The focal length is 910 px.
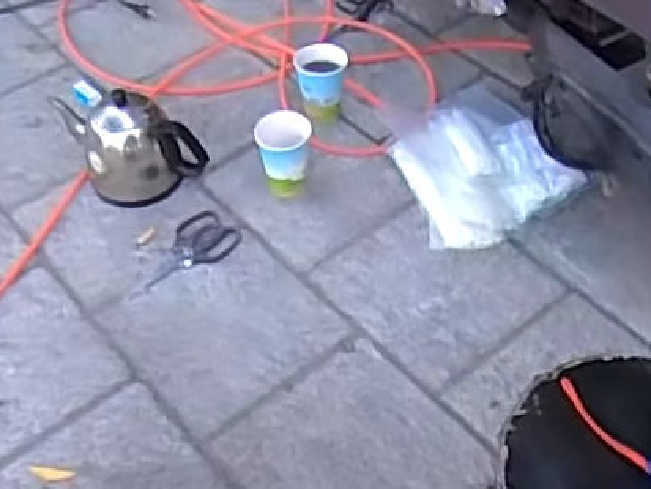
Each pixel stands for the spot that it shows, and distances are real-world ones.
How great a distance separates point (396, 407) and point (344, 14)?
0.734 meters

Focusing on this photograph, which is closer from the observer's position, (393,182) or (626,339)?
(626,339)

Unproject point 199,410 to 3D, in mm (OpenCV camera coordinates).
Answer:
(-149, 197, 1073)

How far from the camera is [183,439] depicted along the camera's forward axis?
1052 mm

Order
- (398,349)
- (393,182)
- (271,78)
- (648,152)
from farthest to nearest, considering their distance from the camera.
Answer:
(271,78) → (393,182) → (398,349) → (648,152)

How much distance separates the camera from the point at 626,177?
1.086 metres

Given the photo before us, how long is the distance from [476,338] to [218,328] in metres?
0.323

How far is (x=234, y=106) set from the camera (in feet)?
4.668

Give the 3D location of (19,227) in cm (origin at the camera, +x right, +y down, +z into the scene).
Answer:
(-43.2, -2.3, 127.0)

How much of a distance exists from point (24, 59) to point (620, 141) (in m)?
0.972

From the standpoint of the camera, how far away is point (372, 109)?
1371 mm

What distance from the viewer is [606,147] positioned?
3.604ft

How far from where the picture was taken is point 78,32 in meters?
1.567

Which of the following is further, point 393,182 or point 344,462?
point 393,182

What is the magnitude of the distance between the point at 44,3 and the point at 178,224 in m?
0.626

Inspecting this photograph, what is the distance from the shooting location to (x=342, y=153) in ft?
4.408

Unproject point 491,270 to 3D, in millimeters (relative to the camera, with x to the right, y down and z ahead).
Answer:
(217, 34, 1205)

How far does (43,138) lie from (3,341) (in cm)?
36.9

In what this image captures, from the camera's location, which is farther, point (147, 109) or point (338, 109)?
point (338, 109)

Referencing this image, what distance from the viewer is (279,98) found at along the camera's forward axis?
4.679 feet

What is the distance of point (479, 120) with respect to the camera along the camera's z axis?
1.345 m

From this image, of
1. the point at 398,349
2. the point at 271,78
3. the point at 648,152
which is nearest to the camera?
the point at 648,152

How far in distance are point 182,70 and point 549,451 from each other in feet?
3.223
